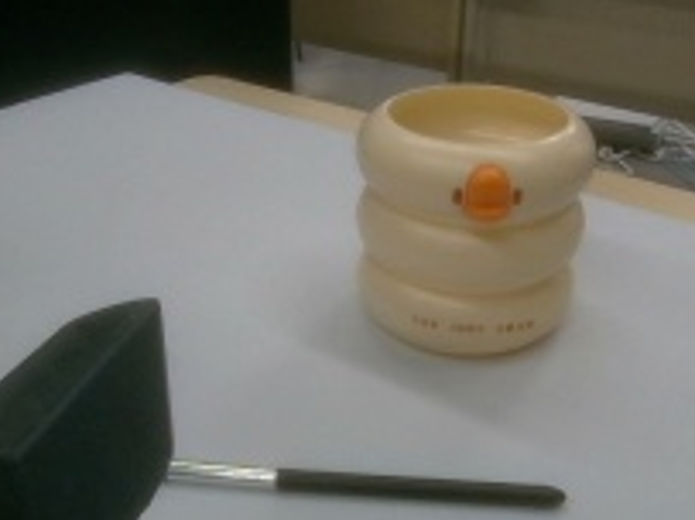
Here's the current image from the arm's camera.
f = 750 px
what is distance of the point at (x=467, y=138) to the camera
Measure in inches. ~14.5 inches
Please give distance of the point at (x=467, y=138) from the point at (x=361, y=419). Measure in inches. ~5.9 inches
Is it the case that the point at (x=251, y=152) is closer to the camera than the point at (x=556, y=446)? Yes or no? no
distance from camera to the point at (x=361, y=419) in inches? ~11.9 inches
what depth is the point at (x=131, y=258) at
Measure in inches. ~16.5 inches
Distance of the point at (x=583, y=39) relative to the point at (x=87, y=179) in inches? ~56.8 inches
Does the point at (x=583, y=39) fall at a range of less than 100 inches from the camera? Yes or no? yes
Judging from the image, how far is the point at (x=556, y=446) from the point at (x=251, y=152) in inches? ~13.4 inches
